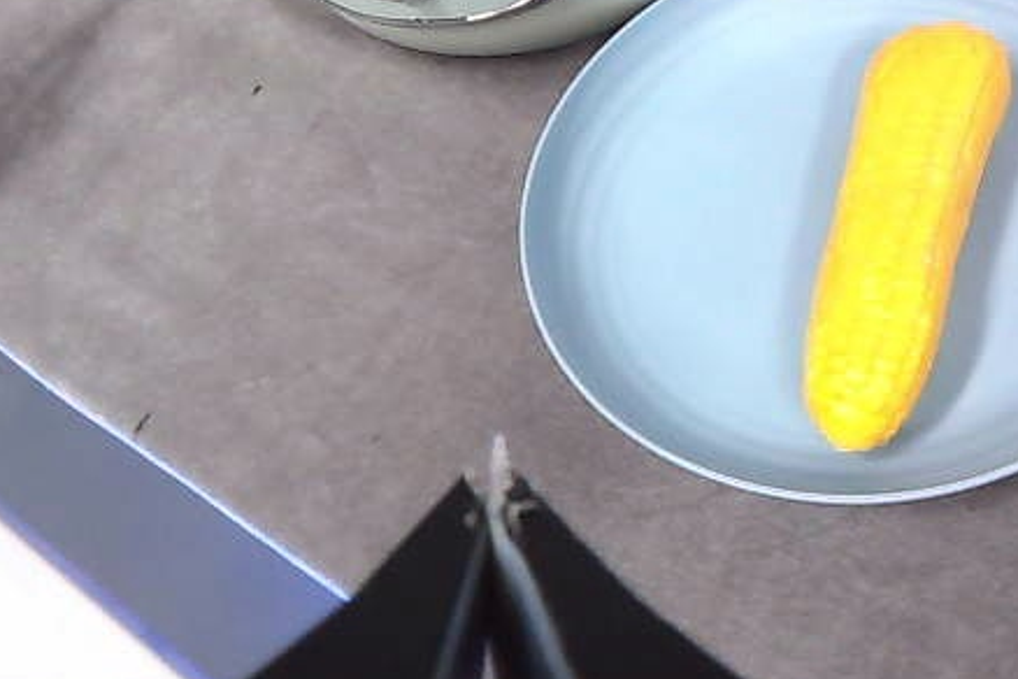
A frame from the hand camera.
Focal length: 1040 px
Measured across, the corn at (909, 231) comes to 3.4 centimetres.
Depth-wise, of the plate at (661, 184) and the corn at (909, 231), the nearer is the corn.
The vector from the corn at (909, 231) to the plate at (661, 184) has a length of 9.7 centimetres.
